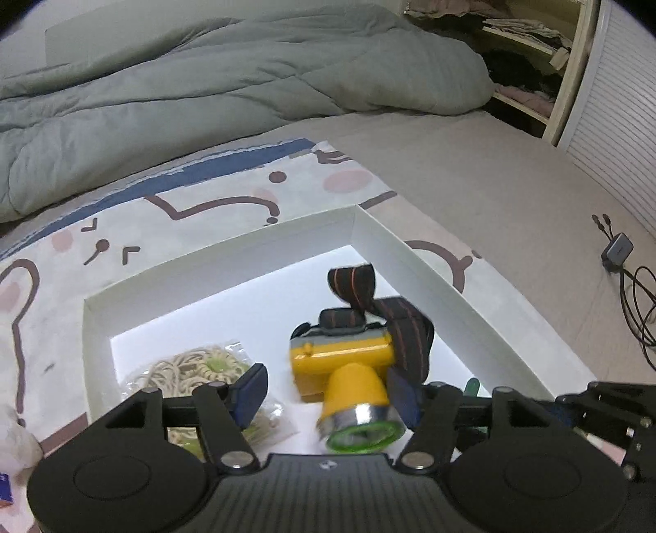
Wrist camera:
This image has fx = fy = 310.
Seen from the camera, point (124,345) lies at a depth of 22.0cm.
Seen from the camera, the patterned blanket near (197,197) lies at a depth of 34.8cm.
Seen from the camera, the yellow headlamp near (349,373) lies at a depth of 17.2cm.
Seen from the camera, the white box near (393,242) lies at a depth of 27.2cm.
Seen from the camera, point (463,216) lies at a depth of 40.8cm.
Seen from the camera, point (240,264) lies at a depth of 26.5cm.
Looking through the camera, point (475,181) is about 49.1cm away.
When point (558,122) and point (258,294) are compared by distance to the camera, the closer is point (258,294).
